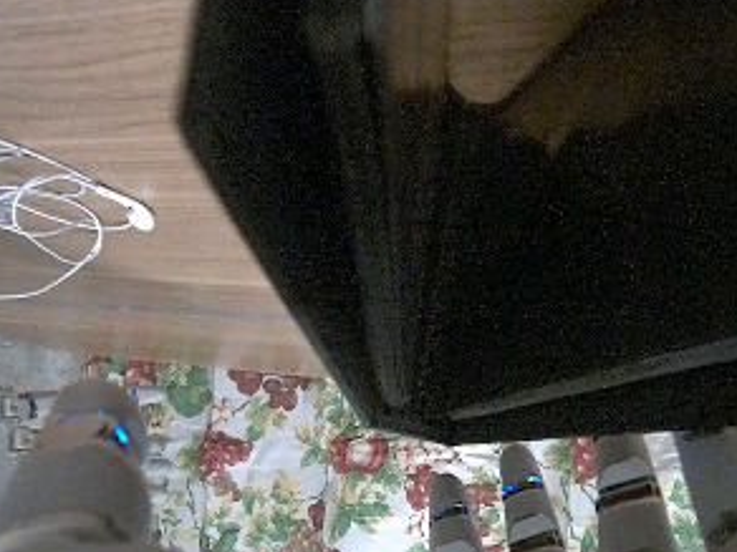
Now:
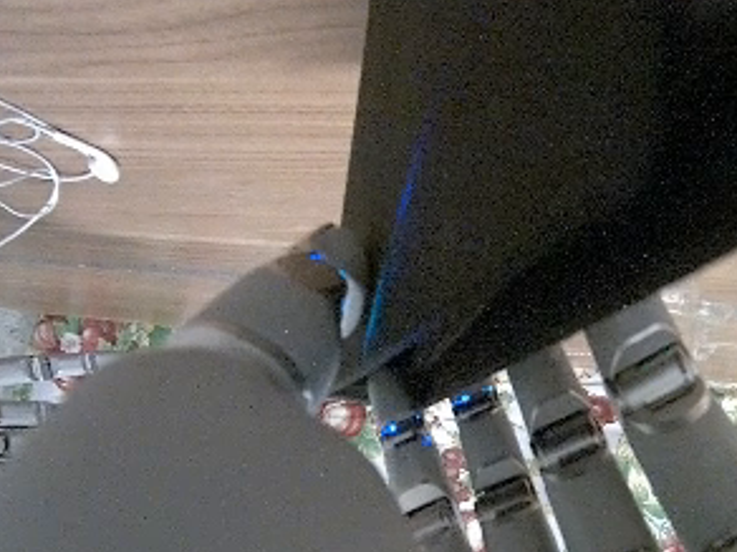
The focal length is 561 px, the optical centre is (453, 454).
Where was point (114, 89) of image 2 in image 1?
[149, 147]
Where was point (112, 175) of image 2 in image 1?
[148, 224]
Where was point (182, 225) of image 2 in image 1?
[213, 269]
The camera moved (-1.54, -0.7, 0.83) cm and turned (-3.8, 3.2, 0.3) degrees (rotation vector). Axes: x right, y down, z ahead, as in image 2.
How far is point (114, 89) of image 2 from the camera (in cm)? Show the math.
In image 1: (149, 147)
Lens distortion: small, but non-square pixels can throw off triangulation
Estimated depth ≈ 26.2 cm
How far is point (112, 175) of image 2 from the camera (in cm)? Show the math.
In image 1: (148, 224)
Lens distortion: small, but non-square pixels can throw off triangulation
Estimated depth ≈ 34.5 cm
